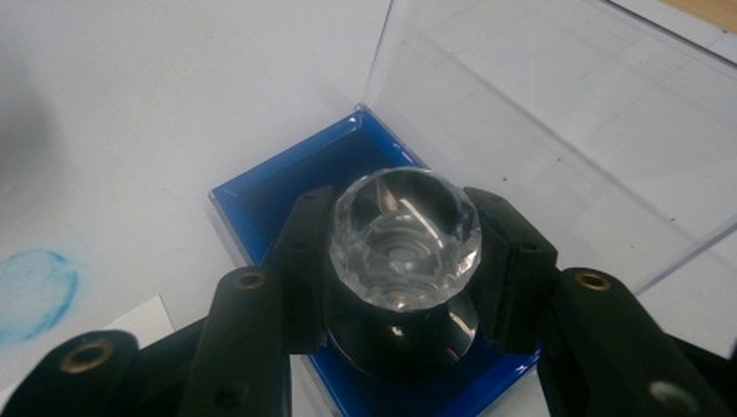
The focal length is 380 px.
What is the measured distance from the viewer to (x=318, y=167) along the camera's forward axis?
17.4 cm

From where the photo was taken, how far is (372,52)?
23.5cm

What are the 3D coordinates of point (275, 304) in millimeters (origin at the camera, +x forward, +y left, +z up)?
(66, 16, -17)

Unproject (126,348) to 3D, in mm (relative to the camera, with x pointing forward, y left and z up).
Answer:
(58, 37, -22)

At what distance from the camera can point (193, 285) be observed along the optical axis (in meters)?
0.16

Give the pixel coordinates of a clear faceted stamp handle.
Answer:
(404, 235)

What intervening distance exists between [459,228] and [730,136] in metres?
0.20

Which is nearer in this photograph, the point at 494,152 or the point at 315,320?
the point at 315,320

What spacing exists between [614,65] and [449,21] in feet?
0.34

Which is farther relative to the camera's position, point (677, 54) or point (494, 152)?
point (677, 54)

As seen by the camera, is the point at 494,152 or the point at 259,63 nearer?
the point at 494,152

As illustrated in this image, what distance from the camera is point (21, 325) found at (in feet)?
0.52

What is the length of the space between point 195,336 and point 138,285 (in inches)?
4.67

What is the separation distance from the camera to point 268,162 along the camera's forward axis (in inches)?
6.92

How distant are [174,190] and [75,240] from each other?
0.163 feet

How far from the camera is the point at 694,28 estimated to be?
23.1cm

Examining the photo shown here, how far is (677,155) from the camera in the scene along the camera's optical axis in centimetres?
18.4

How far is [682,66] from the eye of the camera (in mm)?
214
